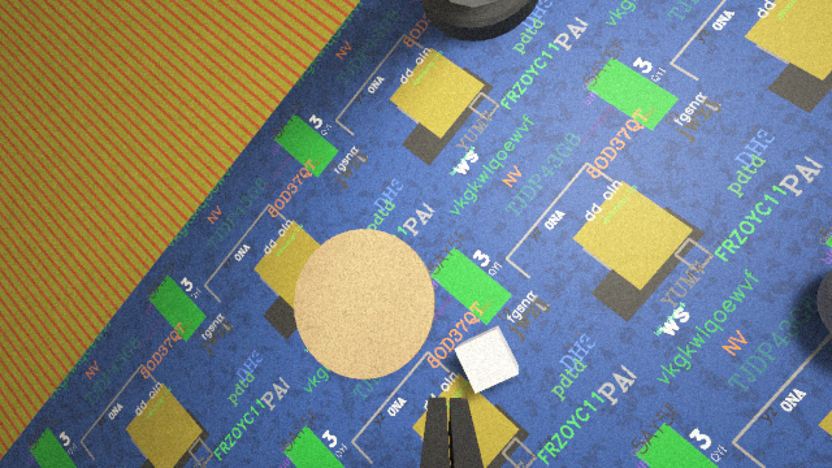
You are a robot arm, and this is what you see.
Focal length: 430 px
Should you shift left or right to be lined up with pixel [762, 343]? Right
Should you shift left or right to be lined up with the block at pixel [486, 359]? Right
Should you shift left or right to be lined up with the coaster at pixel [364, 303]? Left
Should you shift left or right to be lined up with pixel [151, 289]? Left
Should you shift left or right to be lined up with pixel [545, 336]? Right
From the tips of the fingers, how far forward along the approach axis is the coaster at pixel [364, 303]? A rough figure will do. 15 cm
